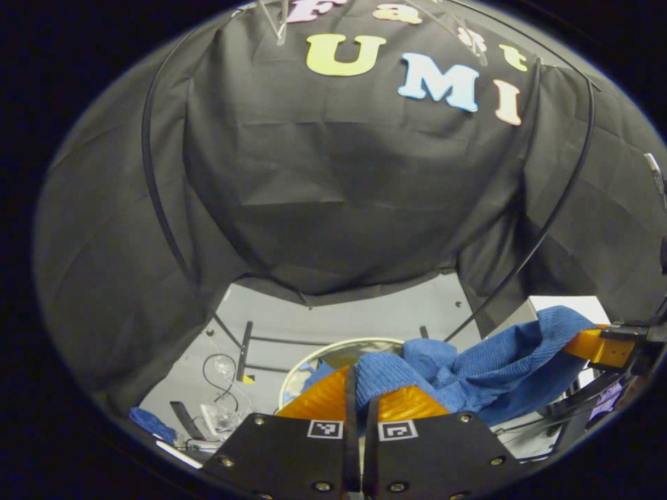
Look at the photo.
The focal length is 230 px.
Query: Looking at this photo, is point (349, 325) farther from the camera than the blue ribbed garment at (474, 364)? Reply YES or NO.
Result: YES
Query: From the laundry hamper at (336, 349), how far is the grey floor at (349, 316) in millimeters? Number only.
Result: 538
Query: please estimate depth for the laundry hamper at (336, 349)
[millimeters] Number only.
Result: 429
Query: Give me the depth of the grey floor at (349, 316). [millimeters] Number only.
Result: 955
